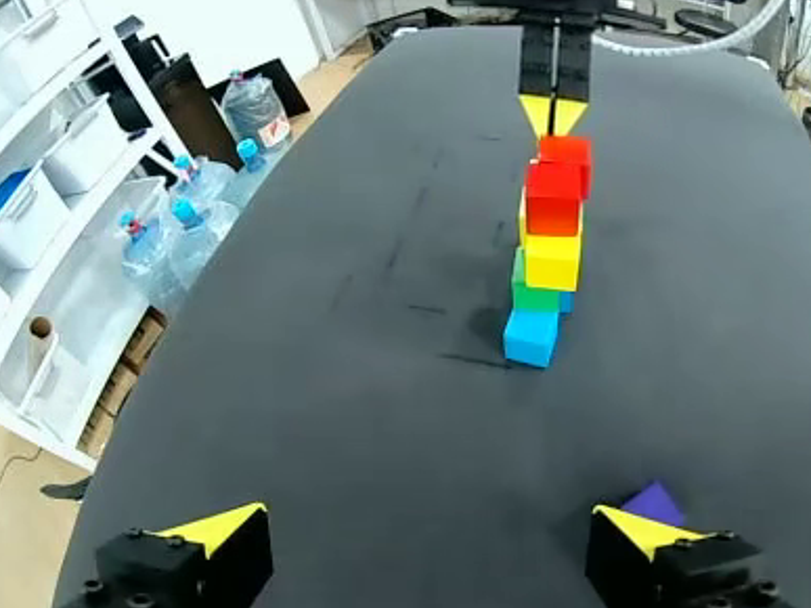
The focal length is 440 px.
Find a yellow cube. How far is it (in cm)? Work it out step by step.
Location: (548, 256)
Edge pixels: (525, 256), (580, 258)
Apparent size = sqrt((580 - 525)**2 + (258 - 256)**2) = 55 px
Physical size ~ 3.1 cm
Distance from the camera = focal length * physical size / apparent size = 440 * 3.1 / 55 = 24.8 cm
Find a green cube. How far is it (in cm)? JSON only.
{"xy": [543, 300], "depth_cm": 27.2}
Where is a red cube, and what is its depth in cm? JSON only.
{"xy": [558, 147], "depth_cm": 23.5}
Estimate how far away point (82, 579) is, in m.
0.271
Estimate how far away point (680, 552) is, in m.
0.070
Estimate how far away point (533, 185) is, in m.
0.220
